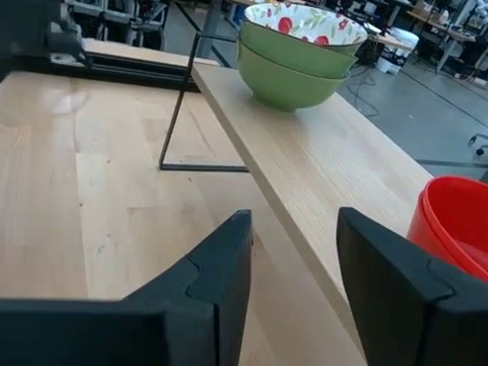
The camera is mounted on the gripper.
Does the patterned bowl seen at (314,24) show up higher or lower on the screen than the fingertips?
Higher.

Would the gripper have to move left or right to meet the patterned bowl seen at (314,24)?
Right.

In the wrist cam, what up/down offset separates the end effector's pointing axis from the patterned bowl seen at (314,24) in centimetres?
Up by 5 centimetres.

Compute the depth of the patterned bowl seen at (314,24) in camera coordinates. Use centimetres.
~39 centimetres.

